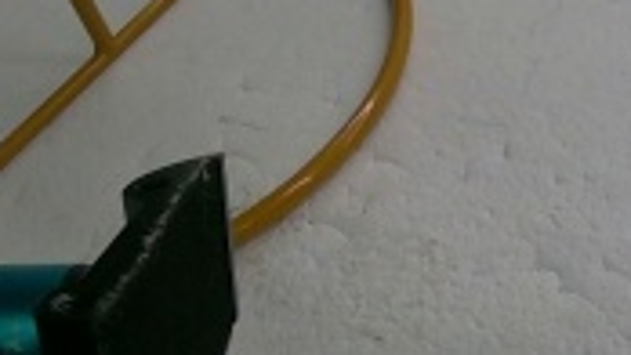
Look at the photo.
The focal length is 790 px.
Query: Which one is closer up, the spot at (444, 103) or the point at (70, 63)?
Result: spot at (444, 103)
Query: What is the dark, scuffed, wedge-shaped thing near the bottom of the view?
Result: Likely a gripper finger
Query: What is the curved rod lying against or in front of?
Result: A pale, rough surface
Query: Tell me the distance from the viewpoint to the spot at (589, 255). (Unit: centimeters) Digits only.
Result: 14.4
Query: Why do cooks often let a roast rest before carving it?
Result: So it keeps more juices
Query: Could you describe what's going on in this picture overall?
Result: A black wedge-shaped gripper tip with a bit of teal behind it reaches in from the lower left. Beside it is a yellow-orange tubular frame with a curved section and a straight section joined by a short branch. The background is a whitish surface with small dents and marks.
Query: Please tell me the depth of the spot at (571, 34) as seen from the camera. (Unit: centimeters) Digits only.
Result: 18.7
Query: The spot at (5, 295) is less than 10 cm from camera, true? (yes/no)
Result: yes
